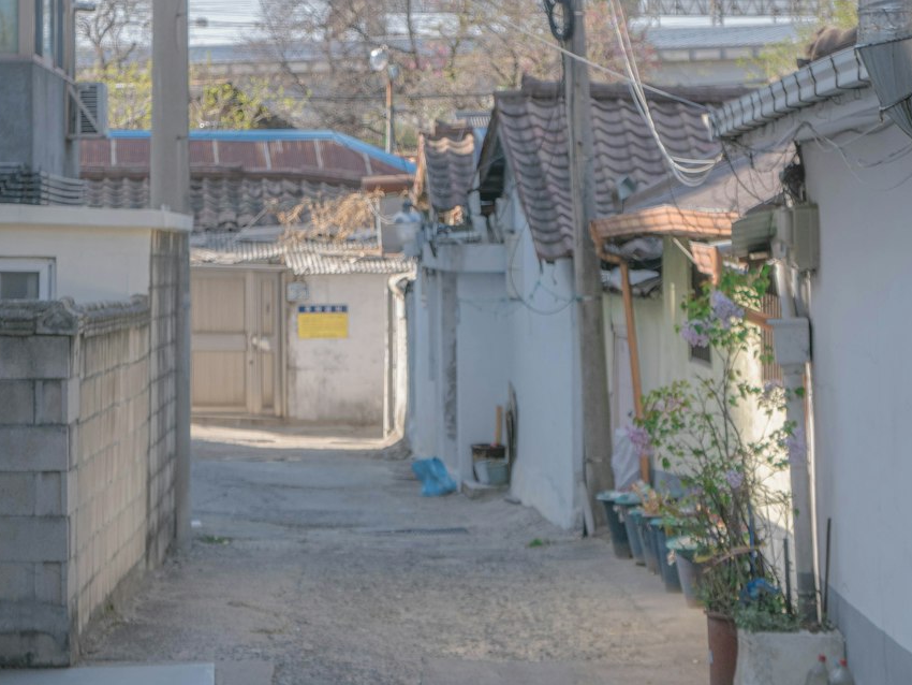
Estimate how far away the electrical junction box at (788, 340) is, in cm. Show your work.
Endpoints: (790, 317), (790, 368)
Real size ≈ 26.3 cm
Size in the image = 368 − 317 = 51 px
Focal length ≈ 1630 px
Depth = focal length × real size / size in the image = 1630 × 26.3 / 51 = 840.6 cm
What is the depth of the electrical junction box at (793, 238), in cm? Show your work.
Endpoints: (800, 203), (800, 274)
Real size ≈ 36.4 cm
Size in the image = 274 − 203 = 71 px
Depth = focal length × real size / size in the image = 1630 × 36.4 / 71 = 835.7 cm
